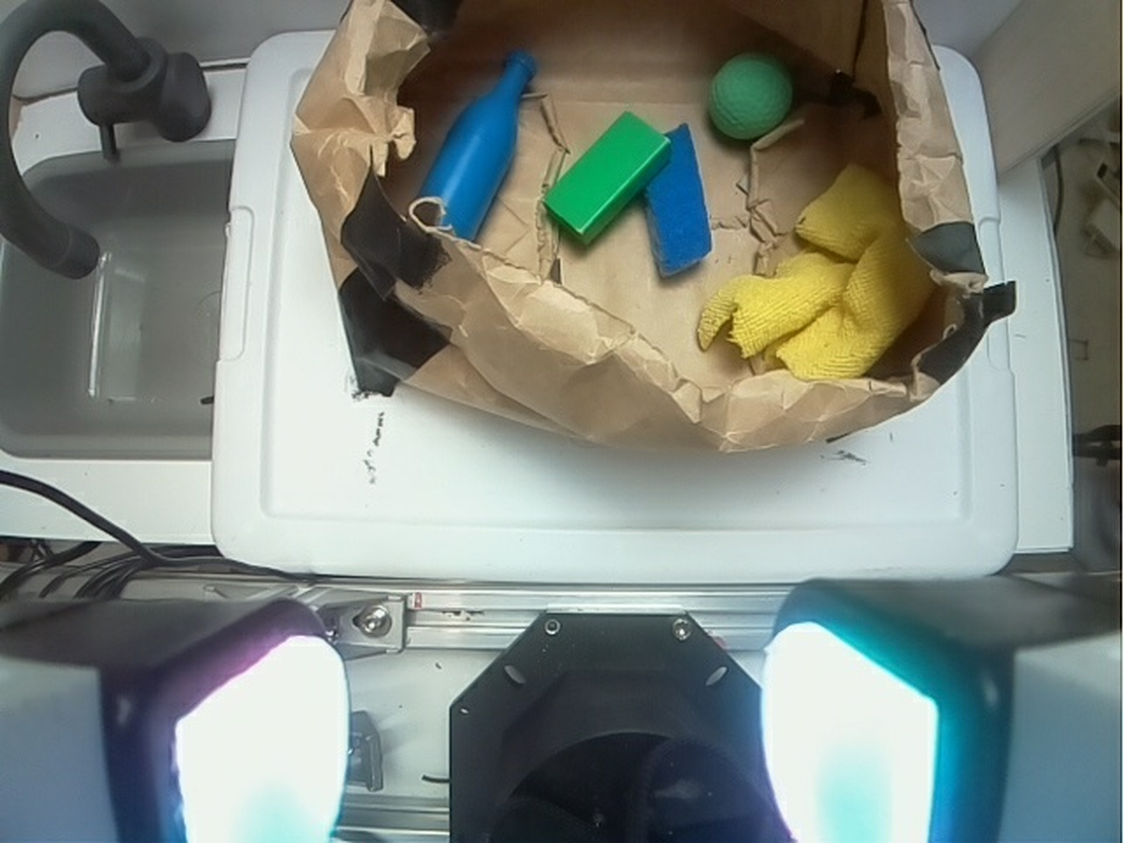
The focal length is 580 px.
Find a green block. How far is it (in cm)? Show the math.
Location: (629, 153)
Edge pixels: (562, 225), (654, 128)
Size in pixels = √((654 − 562)² + (225 − 128)²) = 134 px
Real size ≈ 6.6 cm
Distance from the camera = focal length × real size ÷ size in pixels = 580 × 6.6 ÷ 134 = 28.6 cm
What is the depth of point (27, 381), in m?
0.321
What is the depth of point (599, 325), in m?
0.188
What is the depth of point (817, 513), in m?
0.288
